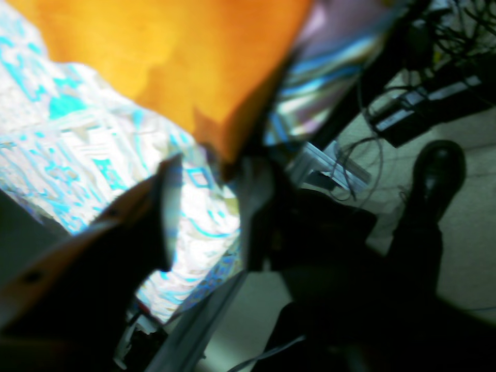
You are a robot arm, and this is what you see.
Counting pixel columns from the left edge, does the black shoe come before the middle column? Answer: no
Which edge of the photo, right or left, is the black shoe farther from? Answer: left
